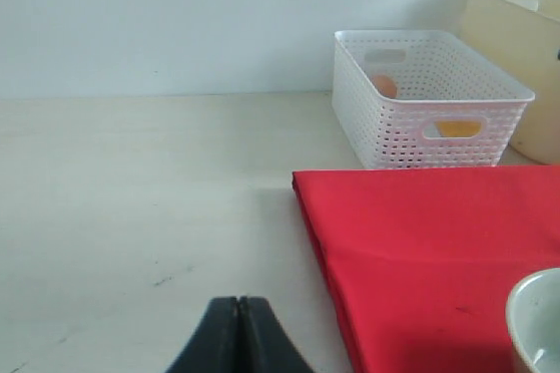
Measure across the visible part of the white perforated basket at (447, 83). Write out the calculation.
Physical span ~ 22.6 cm
Edges: (333, 99), (532, 99)
Span in the image = 532 - 333 = 199 px
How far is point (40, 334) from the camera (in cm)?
33.9
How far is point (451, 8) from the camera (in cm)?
65.2
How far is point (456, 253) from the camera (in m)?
0.392
